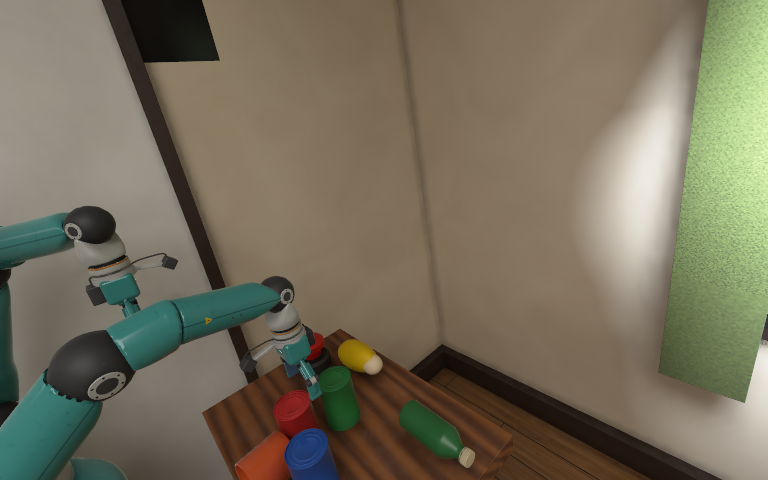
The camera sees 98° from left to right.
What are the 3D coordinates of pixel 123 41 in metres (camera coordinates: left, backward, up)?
(0.688, -0.887, 0.524)

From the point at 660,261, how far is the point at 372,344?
1.231 m

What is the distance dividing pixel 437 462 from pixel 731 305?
2.822ft

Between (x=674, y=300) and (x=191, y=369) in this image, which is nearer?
(x=674, y=300)

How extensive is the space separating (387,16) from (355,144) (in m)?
0.581

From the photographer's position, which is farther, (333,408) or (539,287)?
(539,287)

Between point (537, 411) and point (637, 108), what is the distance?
1.391 meters

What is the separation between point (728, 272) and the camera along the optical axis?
2.808 feet

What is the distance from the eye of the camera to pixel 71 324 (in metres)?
0.911

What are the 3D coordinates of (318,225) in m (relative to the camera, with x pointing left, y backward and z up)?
(0.273, -1.402, 0.061)

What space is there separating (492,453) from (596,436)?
1.059m

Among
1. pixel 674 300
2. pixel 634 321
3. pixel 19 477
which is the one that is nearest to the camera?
pixel 19 477

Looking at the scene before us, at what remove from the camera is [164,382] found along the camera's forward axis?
108.2 cm

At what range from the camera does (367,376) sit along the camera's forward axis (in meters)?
1.012

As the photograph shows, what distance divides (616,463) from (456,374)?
0.823 metres

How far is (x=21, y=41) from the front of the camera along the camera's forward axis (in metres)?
0.778

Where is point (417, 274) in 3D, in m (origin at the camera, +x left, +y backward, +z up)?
(-0.185, -1.859, -0.191)

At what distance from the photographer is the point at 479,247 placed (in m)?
1.627

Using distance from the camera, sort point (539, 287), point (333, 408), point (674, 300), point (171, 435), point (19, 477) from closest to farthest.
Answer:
point (19, 477) → point (333, 408) → point (674, 300) → point (171, 435) → point (539, 287)

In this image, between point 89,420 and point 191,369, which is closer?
point 89,420

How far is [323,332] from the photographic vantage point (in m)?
1.500

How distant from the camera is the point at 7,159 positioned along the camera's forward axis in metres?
0.791

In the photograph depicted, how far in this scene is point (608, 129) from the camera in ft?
3.529
